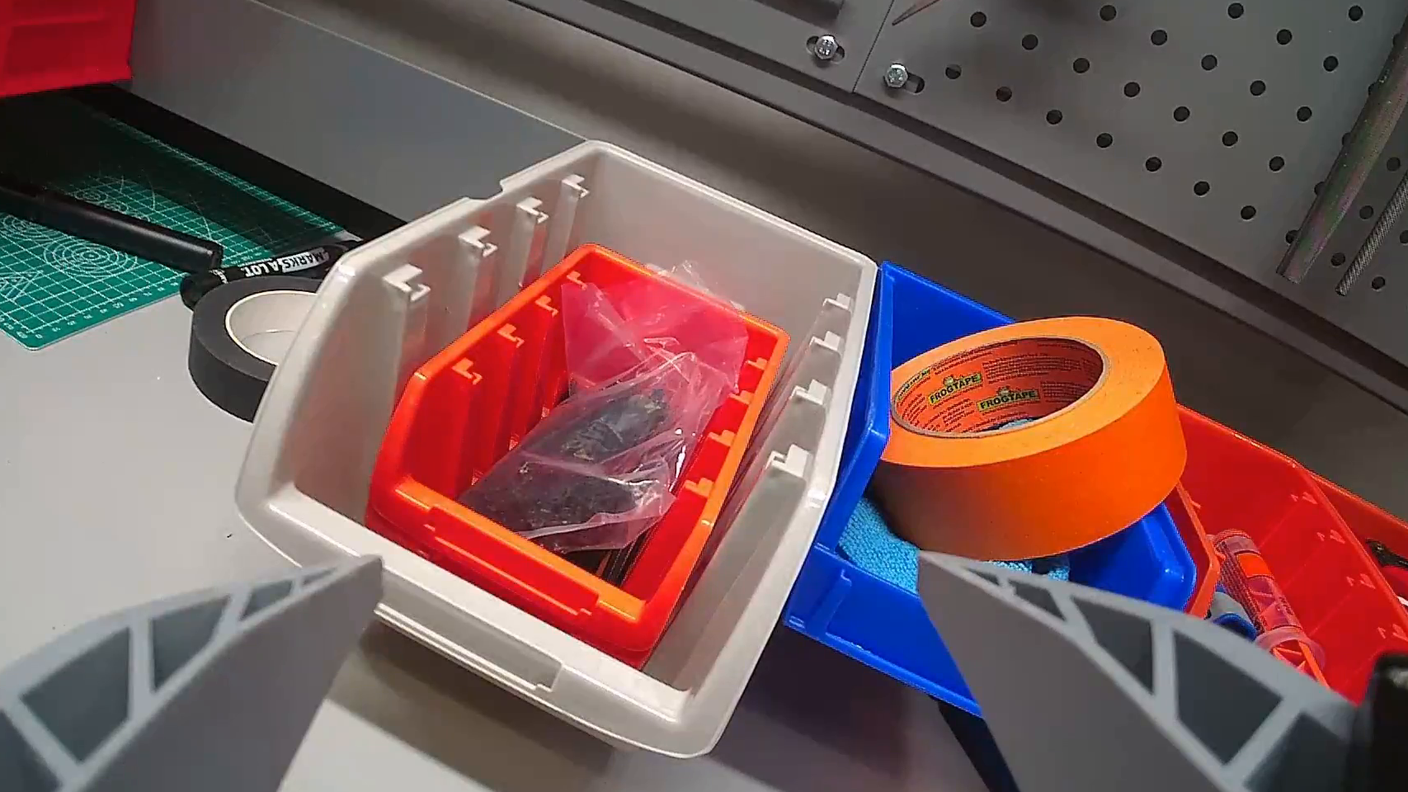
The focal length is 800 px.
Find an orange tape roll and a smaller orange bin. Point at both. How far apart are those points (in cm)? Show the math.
Orange tape roll: pixel (1035, 438), depth ≈ 24.0 cm
Smaller orange bin: pixel (471, 404), depth ≈ 26.0 cm
Difference across the image ≈ 17.7 cm
Depth difference = 26.0 − 24.0 = 2.0 cm
Total distance = √(difference across the image² + depth difference²) = √(17.7² + 2.0²) = 17.8 cm
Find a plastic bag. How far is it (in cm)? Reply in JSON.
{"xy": [654, 353], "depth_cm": 34.5}
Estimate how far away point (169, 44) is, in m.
0.44
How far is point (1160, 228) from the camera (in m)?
0.36
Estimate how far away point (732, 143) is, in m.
0.42
